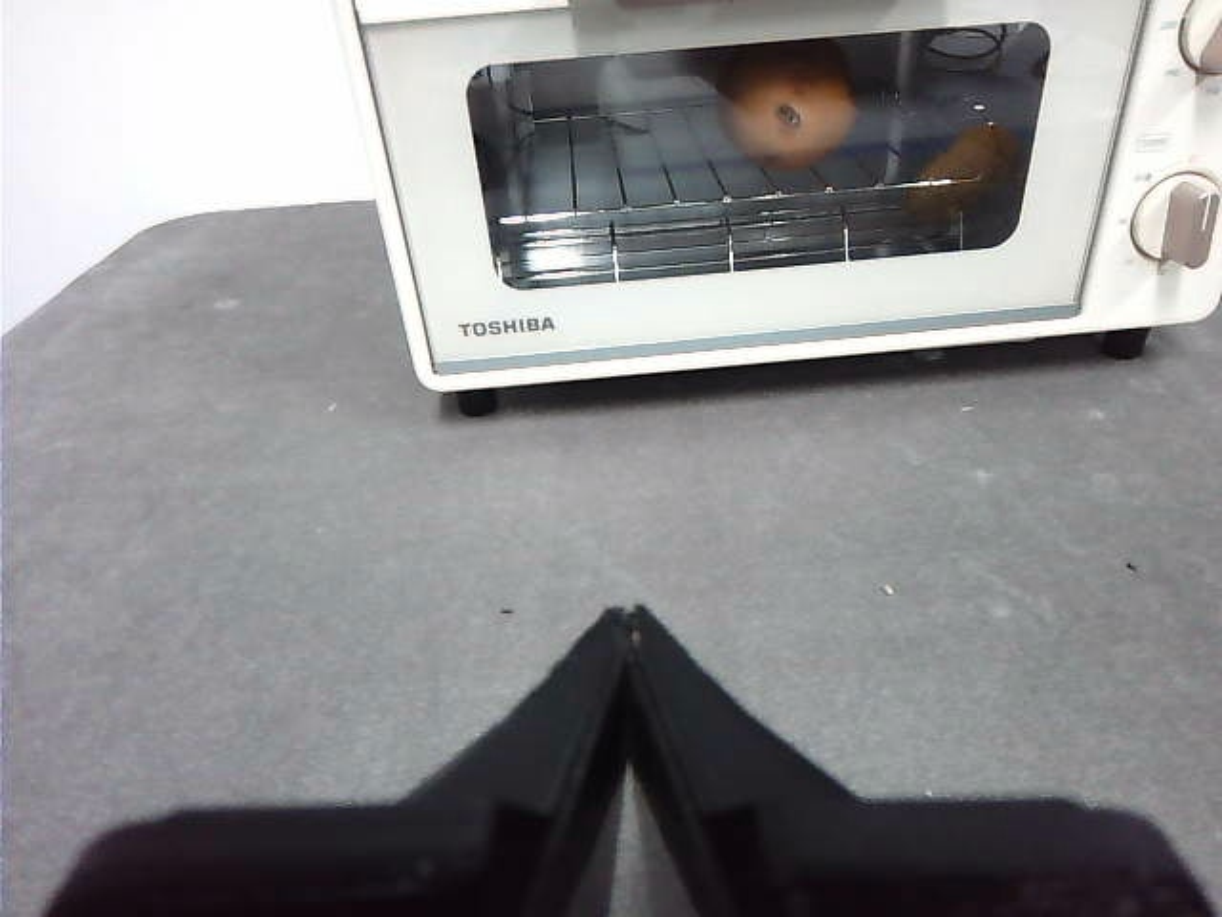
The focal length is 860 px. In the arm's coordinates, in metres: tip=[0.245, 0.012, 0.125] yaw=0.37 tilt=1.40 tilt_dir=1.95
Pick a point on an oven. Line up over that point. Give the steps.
Oven: pixel (764, 318)
Going straight down, the gripper lands: below the picture
Error right in the picture ≈ 0.057 m
Error up in the picture ≈ 0.271 m
Picture right, in the arm's axes = (cos(yaw), sin(yaw)) = (cos(0.37), sin(0.37)) = (0.932, 0.362)
Picture up, in the arm's axes = (-sin(yaw), cos(yaw)) = (-0.362, 0.932)
Move = error right × picture right + error up × picture up = 0.057 × (0.932, 0.362) + 0.271 × (-0.362, 0.932) = (-0.045, 0.273) m
Goal = tip + move = (0.245, 0.012) + (-0.045, 0.273) = (0.200, 0.285) m
Length of the move = √((-0.045)² + 0.273²) = 0.277 m
Lined up before the move (within 0.02 m)? 0.277 ≥ 0.02, so no
